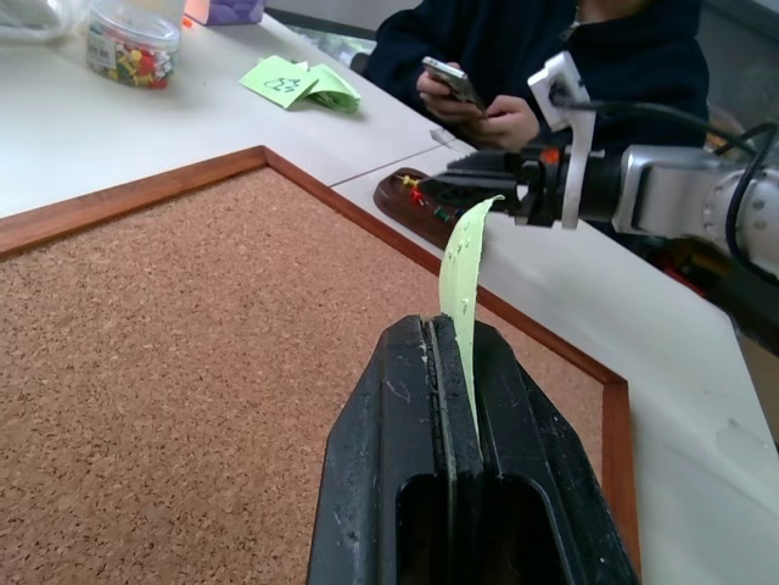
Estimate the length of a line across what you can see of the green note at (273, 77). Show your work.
Real span ≈ 5.9 cm
Endpoints: (254, 67), (305, 94)
Span in pixels = √((305 − 254)² + (94 − 67)²) = 58 px
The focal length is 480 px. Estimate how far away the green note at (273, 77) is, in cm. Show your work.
Distance from the camera = focal length × real span ÷ span in pixels = 480 × 5.9 ÷ 58 = 48.8 cm
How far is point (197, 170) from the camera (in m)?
0.286
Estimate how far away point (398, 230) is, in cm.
35.9
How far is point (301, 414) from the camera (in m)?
0.188
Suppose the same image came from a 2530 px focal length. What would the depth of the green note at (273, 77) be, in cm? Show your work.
Distance from the camera = focal length × real span ÷ span in pixels = 2530 × 5.9 ÷ 58 = 257.4 cm
